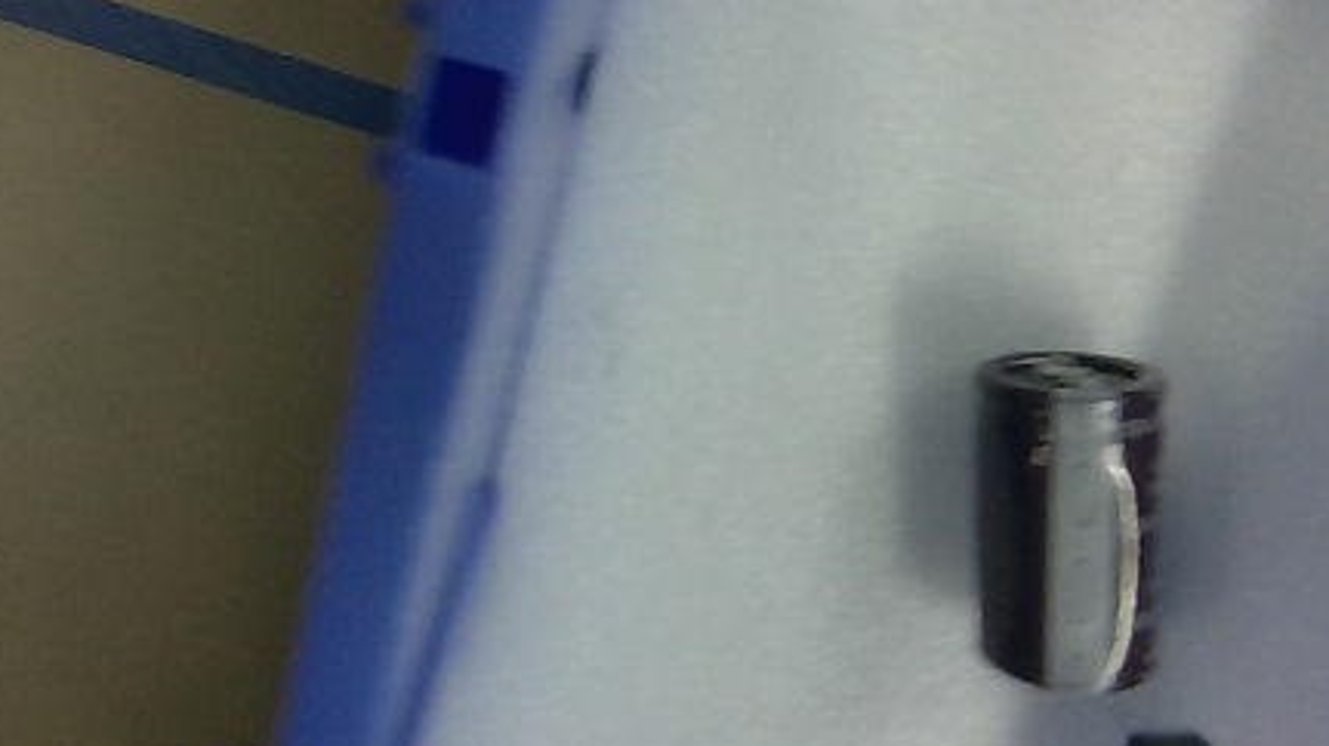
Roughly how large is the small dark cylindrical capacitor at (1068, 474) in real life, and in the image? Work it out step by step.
True span ≈ 6.2 cm
Endpoints: (1068, 352), (1068, 692)
Apparent span = 692 - 352 = 340 px
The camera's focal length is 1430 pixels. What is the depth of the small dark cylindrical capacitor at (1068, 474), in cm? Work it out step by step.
Depth = focal length · true span / apparent span = 1430 · 6.2 / 340 = 26.1 cm
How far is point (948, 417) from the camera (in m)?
0.277
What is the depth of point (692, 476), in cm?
28.0
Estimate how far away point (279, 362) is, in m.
0.279
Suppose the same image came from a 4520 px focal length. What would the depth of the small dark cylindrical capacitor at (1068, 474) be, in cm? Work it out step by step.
Depth = focal length · true span / apparent span = 4520 · 6.2 / 340 = 82.4 cm
